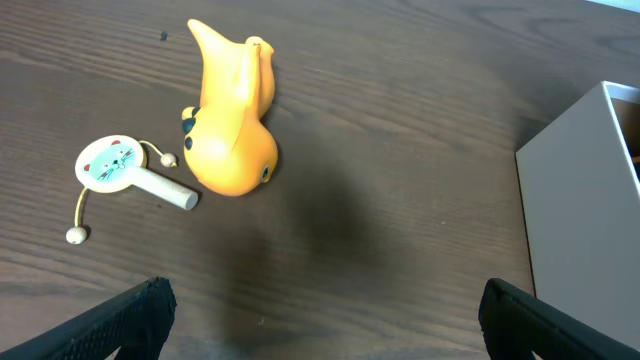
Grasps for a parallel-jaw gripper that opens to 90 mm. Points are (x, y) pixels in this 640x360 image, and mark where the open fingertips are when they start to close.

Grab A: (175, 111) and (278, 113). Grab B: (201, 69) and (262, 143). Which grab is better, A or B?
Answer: A

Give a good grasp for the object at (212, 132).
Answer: [[187, 105], [273, 104]]

